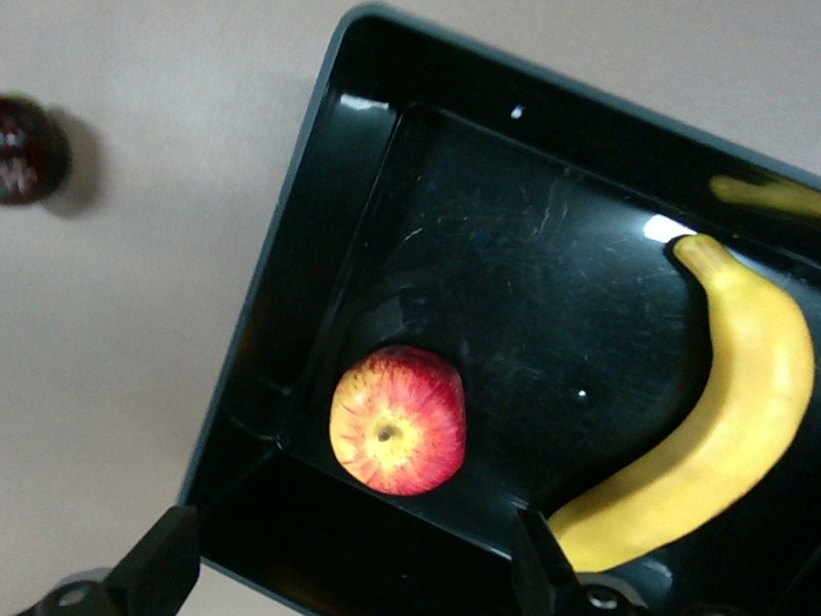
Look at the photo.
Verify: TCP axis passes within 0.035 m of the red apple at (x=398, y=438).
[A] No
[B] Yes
B
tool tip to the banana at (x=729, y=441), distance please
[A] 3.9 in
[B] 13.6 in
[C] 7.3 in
C
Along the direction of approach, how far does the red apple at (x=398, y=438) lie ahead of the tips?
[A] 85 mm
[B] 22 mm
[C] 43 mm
A
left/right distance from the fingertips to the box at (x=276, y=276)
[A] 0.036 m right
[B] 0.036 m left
B
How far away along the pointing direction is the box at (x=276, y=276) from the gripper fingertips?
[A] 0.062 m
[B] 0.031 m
A
